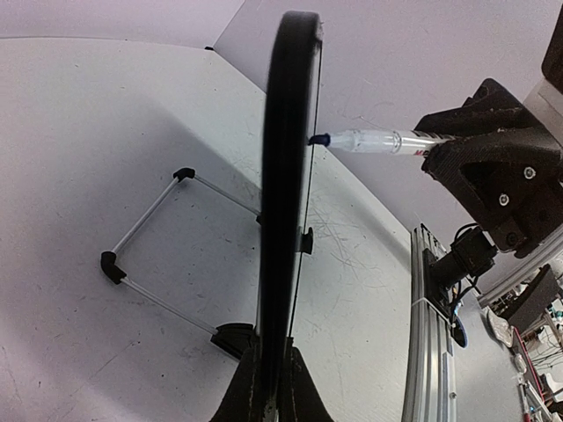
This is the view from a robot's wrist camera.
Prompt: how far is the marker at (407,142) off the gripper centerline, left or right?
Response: Roughly 2.1 inches right.

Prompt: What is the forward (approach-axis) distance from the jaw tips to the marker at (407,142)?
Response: 1.8 inches along the approach axis.

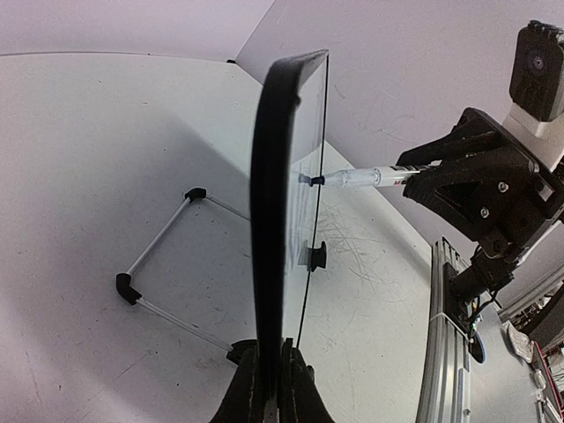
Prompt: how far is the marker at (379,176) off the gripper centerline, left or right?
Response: Roughly 2.0 inches right.

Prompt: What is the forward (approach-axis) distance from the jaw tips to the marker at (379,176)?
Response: 2.9 inches along the approach axis.

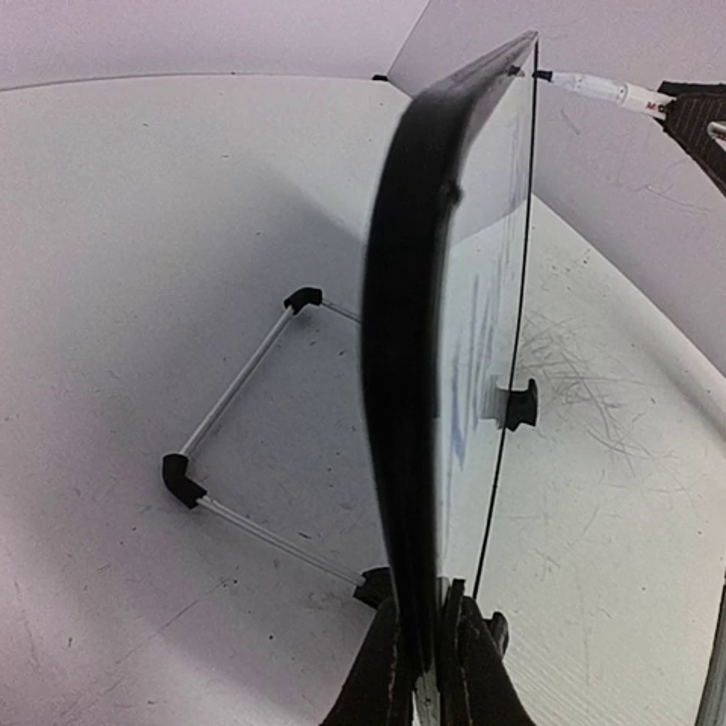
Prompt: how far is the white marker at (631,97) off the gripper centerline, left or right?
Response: Roughly 3.0 inches right.

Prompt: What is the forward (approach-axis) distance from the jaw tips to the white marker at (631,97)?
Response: 5.4 inches along the approach axis.

